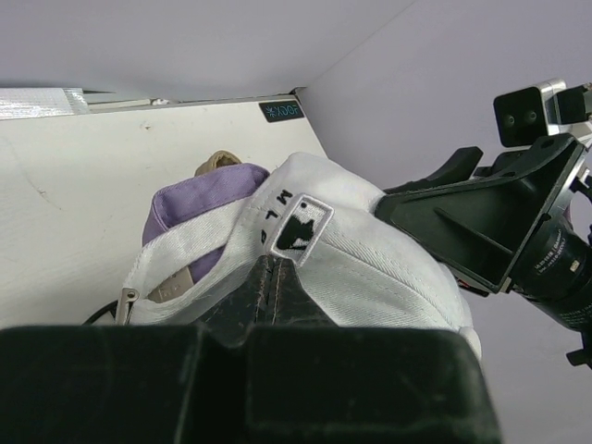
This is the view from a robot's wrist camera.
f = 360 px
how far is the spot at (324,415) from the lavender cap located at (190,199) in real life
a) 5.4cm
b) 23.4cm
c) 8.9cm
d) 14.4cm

d

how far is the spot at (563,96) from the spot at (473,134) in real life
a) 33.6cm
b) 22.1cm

a

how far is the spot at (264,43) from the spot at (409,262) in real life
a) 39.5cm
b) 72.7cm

a

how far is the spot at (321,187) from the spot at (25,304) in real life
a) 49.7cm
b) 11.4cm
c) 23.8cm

c

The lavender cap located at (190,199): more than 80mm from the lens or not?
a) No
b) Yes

b

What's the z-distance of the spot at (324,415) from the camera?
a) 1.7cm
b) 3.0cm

b

